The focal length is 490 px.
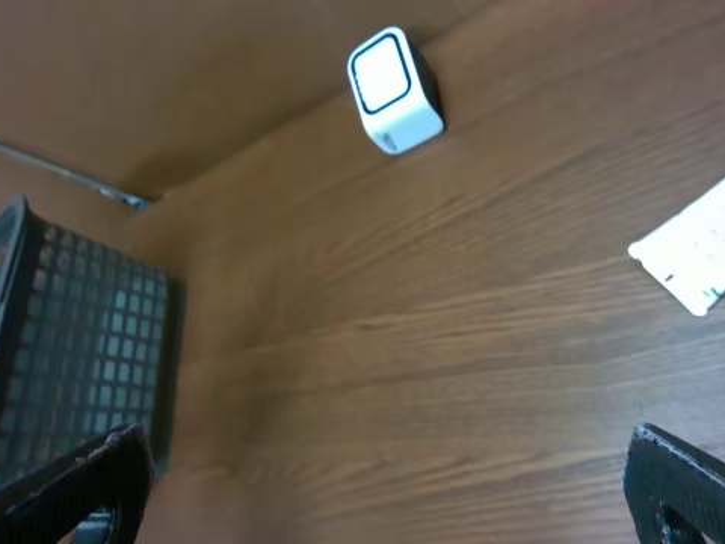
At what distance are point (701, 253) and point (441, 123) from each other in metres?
0.330

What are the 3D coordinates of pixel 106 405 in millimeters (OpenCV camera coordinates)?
(-365, 191, 715)

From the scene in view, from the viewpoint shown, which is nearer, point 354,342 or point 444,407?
point 444,407

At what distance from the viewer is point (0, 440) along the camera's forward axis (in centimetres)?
60.1

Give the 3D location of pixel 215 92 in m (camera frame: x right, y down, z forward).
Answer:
(-0.236, -0.289, 0.799)

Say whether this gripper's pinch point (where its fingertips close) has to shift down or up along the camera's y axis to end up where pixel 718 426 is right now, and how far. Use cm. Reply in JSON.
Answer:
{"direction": "down", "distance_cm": 8.2}

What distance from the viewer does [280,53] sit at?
28.15 inches

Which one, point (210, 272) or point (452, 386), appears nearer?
point (452, 386)

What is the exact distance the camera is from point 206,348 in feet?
2.648

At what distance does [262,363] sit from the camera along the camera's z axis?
70.8cm

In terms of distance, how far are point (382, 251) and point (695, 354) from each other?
0.353 metres

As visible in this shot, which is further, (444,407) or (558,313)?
(444,407)

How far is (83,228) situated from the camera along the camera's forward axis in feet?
3.664

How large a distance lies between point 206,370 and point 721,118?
737 mm

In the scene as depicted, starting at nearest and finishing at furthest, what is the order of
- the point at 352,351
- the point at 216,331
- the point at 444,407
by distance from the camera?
the point at 444,407 → the point at 352,351 → the point at 216,331

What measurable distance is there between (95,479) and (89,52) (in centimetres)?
82.1

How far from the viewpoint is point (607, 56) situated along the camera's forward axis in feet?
1.621

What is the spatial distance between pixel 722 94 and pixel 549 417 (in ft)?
1.067

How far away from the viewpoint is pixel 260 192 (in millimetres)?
831

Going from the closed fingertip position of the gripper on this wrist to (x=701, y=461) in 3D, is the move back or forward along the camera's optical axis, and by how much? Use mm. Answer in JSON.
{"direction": "back", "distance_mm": 23}

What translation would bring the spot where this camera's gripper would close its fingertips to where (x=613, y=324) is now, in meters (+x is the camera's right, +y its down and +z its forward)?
(0.217, 0.011, 0.325)

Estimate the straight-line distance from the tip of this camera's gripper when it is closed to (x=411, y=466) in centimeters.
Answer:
45.1

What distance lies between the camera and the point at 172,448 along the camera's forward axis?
0.788 metres

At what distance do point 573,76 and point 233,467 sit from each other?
2.140 feet

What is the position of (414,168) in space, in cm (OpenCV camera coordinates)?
(6.7, -13.2, 62.3)

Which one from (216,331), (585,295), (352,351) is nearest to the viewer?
(585,295)

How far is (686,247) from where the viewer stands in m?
0.376
